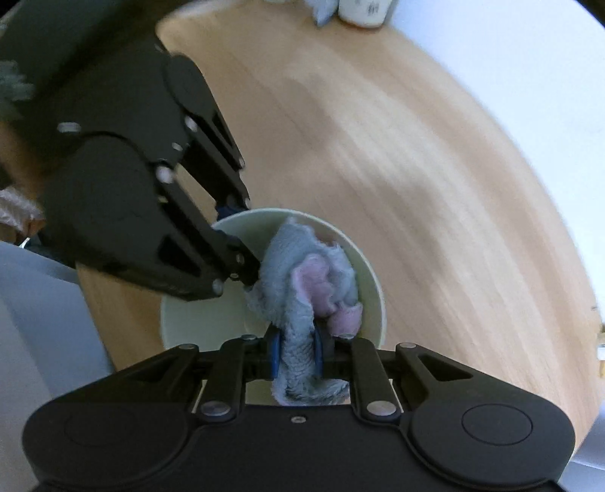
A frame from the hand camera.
Let me know the depth of the cloth @ (x=302, y=280). Answer: 13 cm
point (x=295, y=260) further than 32 cm from cam
Answer yes or no. Answer: no
In this image, which is closer: point (x=305, y=277) or point (x=207, y=415)? Answer: point (x=207, y=415)
What depth does the camera see point (x=496, y=312) at? Answer: 26 cm
how far point (x=283, y=118) from the cloth @ (x=302, y=280) Answer: 23 cm
distance from camera to point (x=283, y=118)? Answer: 29 cm
Need depth of point (x=329, y=68) from the camera. Answer: 31 cm
